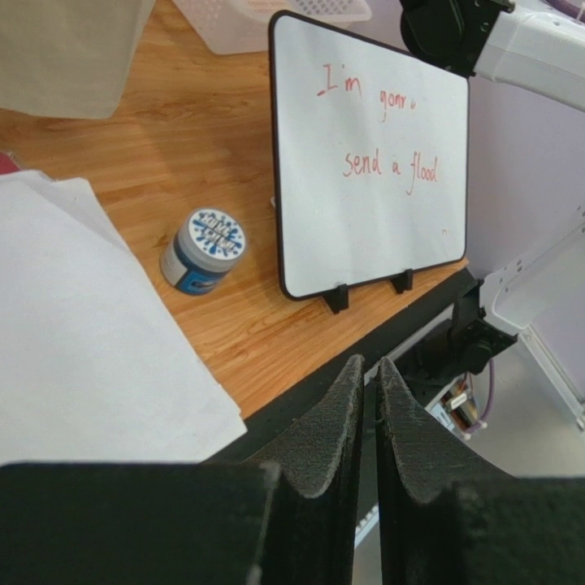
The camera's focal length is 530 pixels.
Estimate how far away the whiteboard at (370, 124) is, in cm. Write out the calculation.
True size ≈ 29.3 cm
Endpoints: (368, 40), (376, 280)
Size in pixels = √((376 - 368)² + (280 - 40)²) = 240 px
Depth = focal length × true size / size in pixels = 530 × 29.3 / 240 = 64.7 cm
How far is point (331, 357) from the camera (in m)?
0.628
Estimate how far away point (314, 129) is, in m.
0.575
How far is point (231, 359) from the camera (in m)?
0.540
